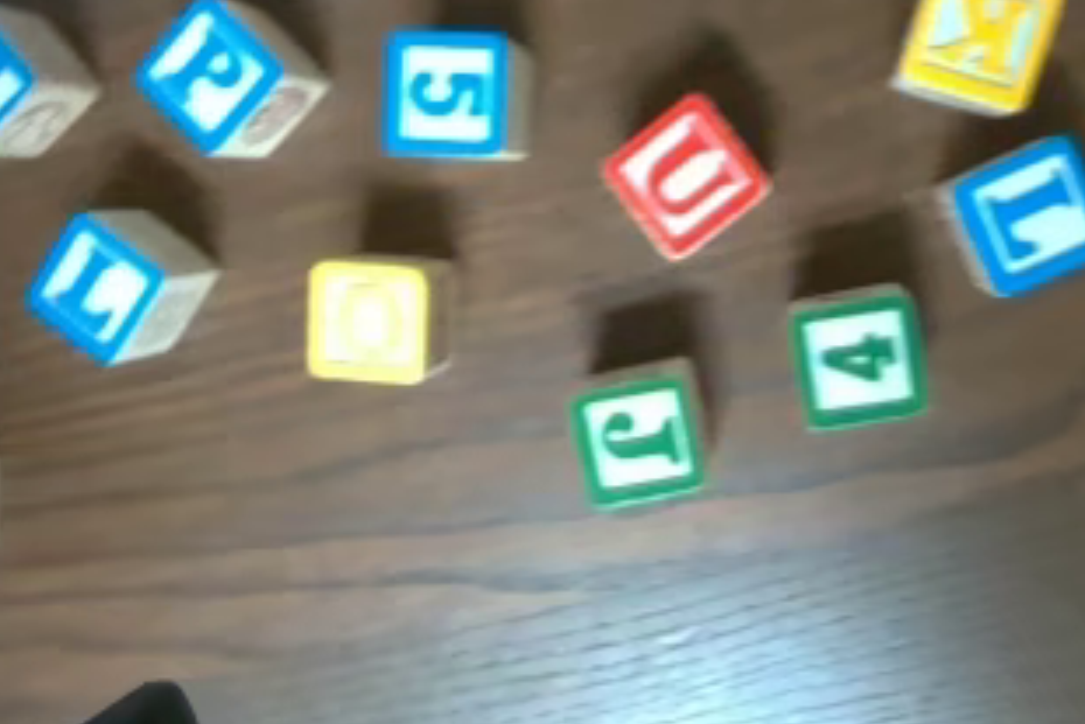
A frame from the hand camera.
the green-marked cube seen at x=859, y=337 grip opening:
0.031 m
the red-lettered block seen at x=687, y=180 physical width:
0.032 m
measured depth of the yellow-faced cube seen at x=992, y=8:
0.265 m
